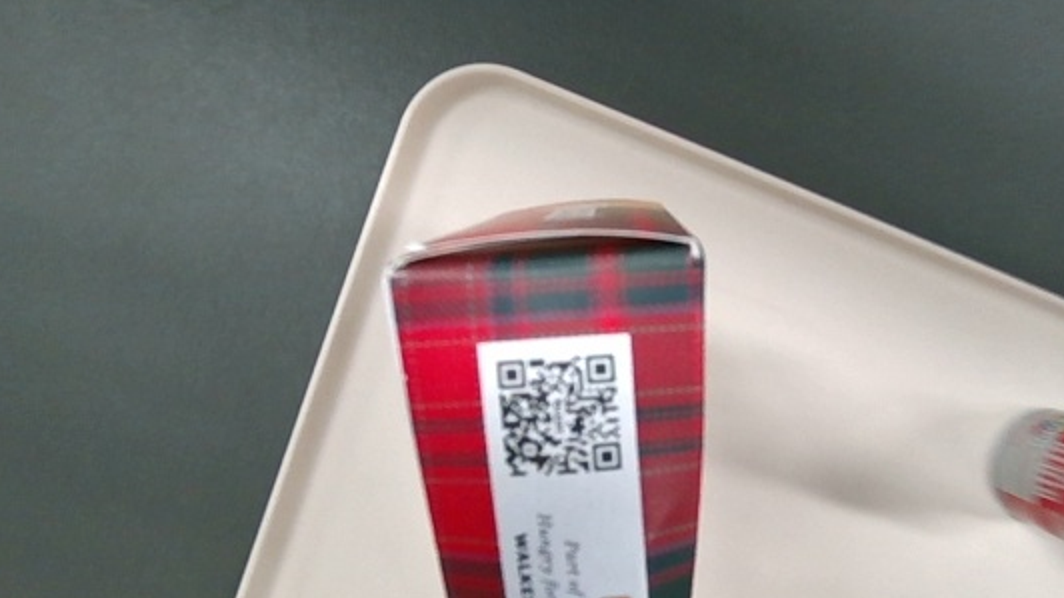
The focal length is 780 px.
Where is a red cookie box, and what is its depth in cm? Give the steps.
Pixel: (565, 505)
Endpoints: (436, 543), (699, 505)
Size in pixels = sqrt((699 - 436)**2 + (543 - 505)**2) = 266 px
True size ~ 3.6 cm
Depth = focal length * true size / size in pixels = 780 * 3.6 / 266 = 10.6 cm
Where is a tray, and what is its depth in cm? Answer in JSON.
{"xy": [877, 409], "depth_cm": 34.3}
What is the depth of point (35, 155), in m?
0.30
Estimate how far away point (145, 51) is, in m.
0.30
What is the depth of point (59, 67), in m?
0.29
